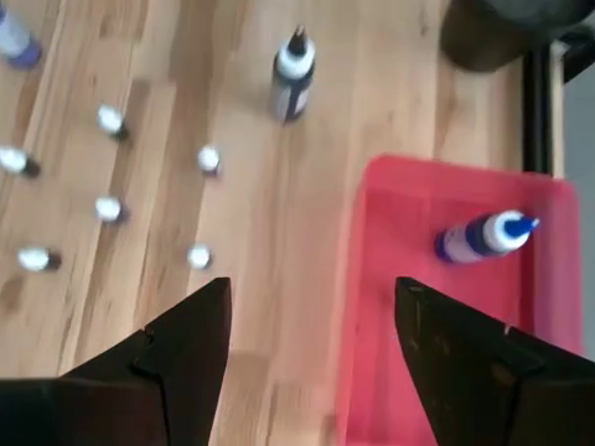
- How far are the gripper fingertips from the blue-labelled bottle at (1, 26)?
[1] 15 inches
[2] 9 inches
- 1
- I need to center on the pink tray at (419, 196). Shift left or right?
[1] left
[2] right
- 2
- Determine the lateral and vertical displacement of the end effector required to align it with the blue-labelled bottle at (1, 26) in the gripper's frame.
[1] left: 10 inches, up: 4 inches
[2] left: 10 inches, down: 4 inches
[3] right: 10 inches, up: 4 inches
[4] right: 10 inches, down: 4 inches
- 1
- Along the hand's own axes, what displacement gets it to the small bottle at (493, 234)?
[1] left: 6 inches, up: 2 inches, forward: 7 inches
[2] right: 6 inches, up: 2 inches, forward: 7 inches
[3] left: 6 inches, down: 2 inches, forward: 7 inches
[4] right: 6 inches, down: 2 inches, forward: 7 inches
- 4
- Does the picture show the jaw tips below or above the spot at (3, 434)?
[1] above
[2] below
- 1
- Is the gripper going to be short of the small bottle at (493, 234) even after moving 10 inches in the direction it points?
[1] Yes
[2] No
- 2
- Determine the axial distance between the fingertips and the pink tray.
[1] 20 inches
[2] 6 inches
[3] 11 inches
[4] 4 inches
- 3
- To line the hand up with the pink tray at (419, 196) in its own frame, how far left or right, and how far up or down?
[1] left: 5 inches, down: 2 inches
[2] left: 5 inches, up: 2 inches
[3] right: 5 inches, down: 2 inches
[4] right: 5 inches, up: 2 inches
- 3
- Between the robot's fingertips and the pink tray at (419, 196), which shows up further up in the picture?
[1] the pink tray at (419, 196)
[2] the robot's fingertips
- 1
